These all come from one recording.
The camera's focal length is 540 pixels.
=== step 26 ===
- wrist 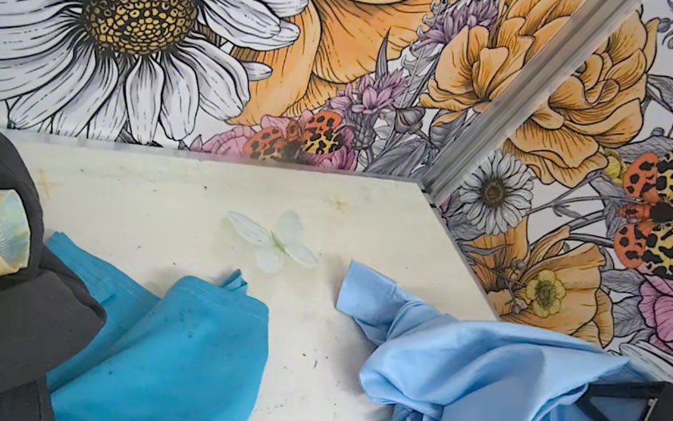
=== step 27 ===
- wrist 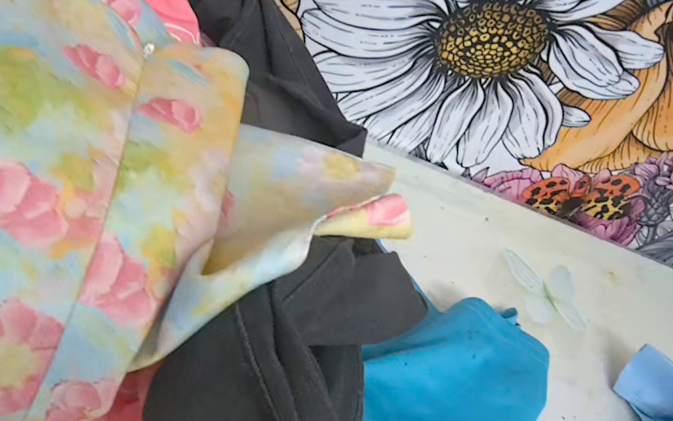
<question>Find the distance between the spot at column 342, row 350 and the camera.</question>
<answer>Close to 32.0 cm.</answer>
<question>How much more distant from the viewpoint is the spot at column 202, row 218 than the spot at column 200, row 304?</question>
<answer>3.8 cm, approximately.</answer>
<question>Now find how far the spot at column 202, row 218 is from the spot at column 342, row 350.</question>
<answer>Just about 12.4 cm.</answer>
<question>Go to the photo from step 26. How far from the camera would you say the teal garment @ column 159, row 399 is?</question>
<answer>About 37.8 cm from the camera.</answer>
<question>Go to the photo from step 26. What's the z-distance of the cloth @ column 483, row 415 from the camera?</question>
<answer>Roughly 50.1 cm.</answer>
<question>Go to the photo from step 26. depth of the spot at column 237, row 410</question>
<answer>About 40.9 cm from the camera.</answer>
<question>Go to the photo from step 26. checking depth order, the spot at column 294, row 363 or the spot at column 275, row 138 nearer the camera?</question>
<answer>The spot at column 294, row 363 sits closer.</answer>
